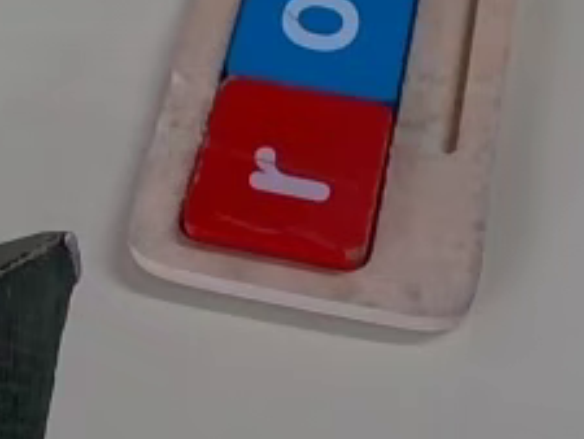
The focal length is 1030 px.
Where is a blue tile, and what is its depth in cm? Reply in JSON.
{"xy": [325, 22], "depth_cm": 18.4}
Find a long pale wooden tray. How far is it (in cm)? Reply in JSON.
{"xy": [419, 281], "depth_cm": 16.8}
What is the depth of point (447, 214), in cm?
17.4
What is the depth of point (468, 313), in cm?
17.1
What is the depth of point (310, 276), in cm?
16.6
